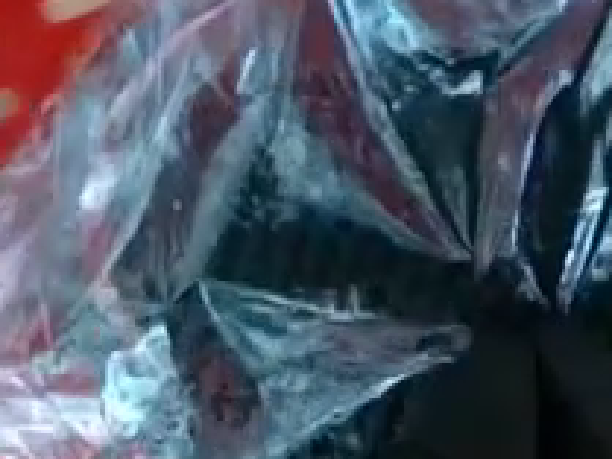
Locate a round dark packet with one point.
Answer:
(367,206)

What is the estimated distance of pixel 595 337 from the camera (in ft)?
0.333

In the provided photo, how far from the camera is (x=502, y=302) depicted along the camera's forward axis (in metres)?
0.105

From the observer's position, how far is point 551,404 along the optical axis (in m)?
0.085

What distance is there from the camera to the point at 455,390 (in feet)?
0.278

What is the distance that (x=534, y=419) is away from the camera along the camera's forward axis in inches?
3.10

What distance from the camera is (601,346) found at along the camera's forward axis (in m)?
0.094
